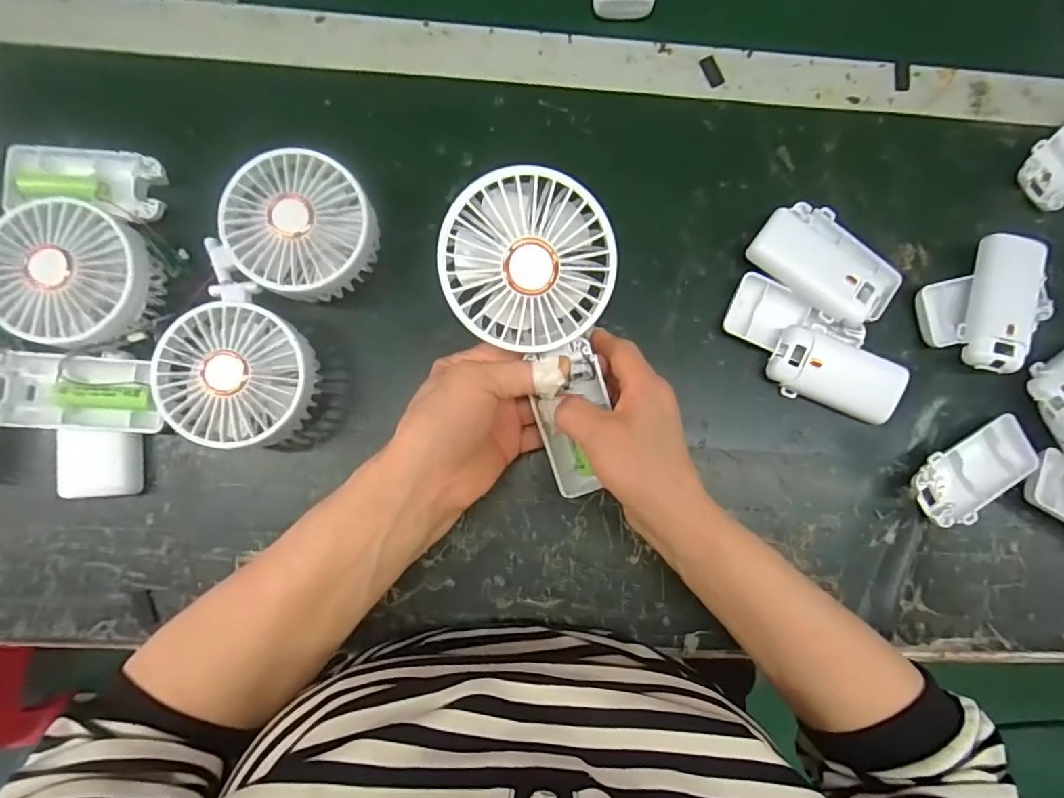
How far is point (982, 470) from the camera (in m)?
0.365
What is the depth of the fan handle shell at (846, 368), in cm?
36.9
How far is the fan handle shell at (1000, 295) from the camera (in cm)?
37.8
